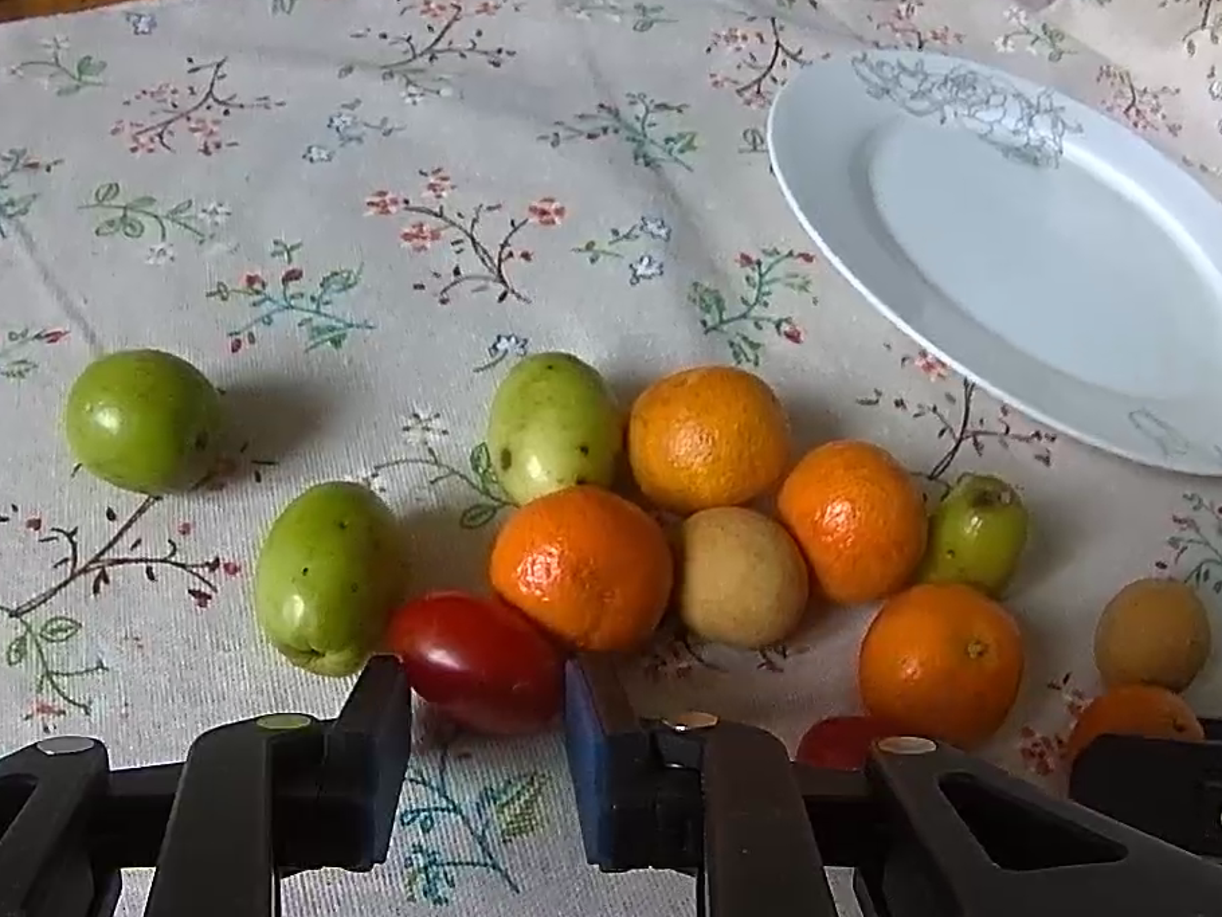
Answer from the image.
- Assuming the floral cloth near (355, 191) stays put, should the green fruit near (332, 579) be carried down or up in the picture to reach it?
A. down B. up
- B. up
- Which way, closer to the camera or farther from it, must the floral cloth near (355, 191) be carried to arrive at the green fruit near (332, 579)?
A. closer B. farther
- A. closer
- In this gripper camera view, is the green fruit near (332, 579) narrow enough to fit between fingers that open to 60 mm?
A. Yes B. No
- A. Yes
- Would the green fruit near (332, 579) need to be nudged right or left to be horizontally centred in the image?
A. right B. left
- A. right
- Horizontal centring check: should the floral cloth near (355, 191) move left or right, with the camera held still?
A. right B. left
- A. right
